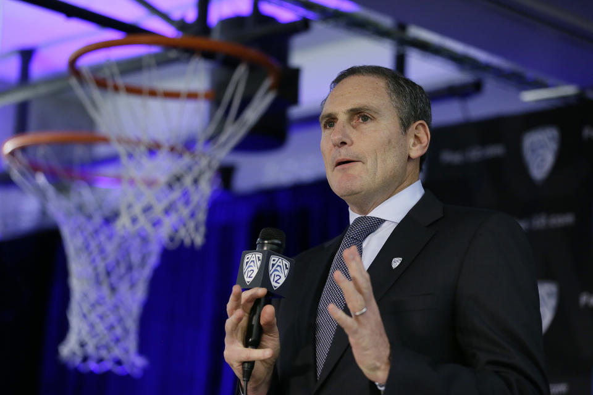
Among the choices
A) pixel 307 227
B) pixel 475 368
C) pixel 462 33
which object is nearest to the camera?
pixel 475 368

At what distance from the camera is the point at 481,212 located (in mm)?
3322

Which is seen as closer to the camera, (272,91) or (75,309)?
(272,91)

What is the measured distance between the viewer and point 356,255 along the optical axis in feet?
8.90

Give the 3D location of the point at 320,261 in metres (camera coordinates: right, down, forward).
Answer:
(0.06, 0.16, 3.79)

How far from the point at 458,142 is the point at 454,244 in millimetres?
7072

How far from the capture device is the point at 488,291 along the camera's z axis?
2989 millimetres

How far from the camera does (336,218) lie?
14.4 meters

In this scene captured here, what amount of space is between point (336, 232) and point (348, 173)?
35.4 ft

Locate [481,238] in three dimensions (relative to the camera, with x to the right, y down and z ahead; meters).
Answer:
(0.39, 0.09, 3.16)

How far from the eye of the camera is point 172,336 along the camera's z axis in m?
16.4

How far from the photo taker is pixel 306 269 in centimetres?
384

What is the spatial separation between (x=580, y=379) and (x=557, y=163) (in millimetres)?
1466

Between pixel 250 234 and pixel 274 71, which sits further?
pixel 250 234

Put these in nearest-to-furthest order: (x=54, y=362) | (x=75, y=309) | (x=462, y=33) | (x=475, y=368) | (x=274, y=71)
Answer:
1. (x=475, y=368)
2. (x=462, y=33)
3. (x=274, y=71)
4. (x=75, y=309)
5. (x=54, y=362)

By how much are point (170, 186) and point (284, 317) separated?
23.1 ft

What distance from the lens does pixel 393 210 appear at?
354cm

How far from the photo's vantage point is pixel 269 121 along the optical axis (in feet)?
34.7

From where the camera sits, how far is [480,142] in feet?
33.2

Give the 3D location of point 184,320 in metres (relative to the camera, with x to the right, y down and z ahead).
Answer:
(-1.23, 1.35, 16.35)

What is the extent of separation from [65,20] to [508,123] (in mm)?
4615

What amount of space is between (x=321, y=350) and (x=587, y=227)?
6.07 meters

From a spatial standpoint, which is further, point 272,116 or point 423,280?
point 272,116
